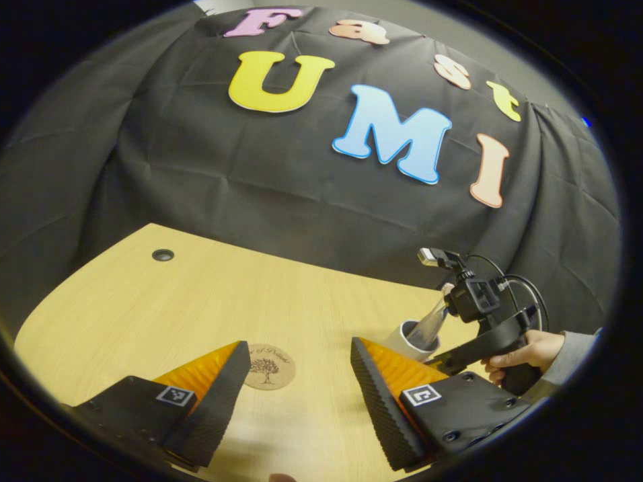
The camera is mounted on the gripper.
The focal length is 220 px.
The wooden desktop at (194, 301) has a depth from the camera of 35 cm.
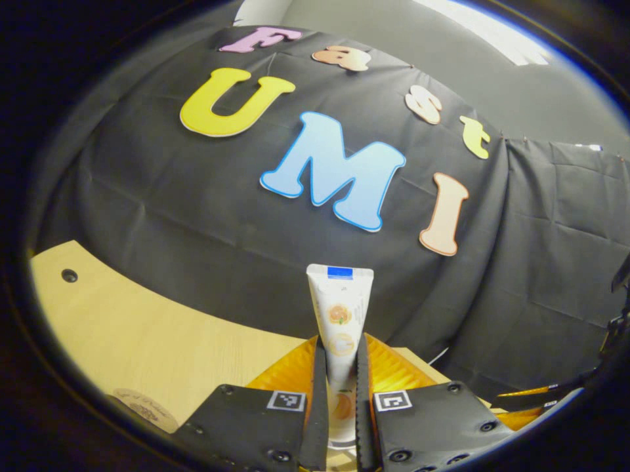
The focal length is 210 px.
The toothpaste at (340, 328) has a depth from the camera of 10 cm.
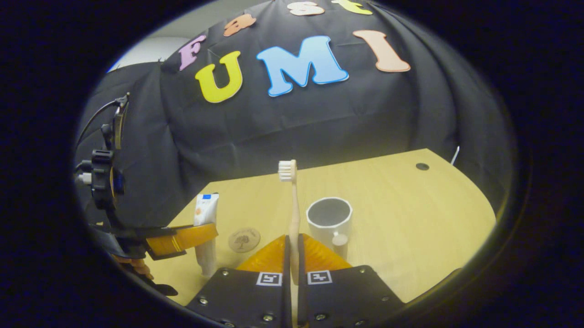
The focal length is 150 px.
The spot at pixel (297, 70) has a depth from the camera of 49 cm.
